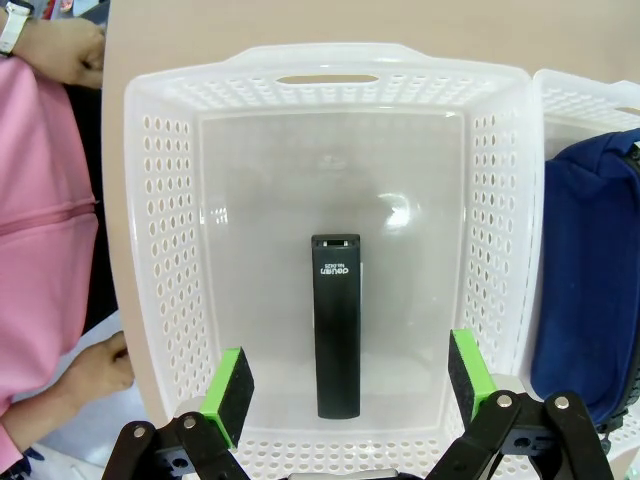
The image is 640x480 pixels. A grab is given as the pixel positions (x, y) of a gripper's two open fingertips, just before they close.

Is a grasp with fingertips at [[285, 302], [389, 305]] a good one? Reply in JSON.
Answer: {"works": true}

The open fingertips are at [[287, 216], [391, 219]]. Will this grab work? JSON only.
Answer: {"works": false, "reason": "slips"}

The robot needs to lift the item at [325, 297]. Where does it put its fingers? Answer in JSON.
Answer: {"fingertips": [[301, 321], [374, 319]]}

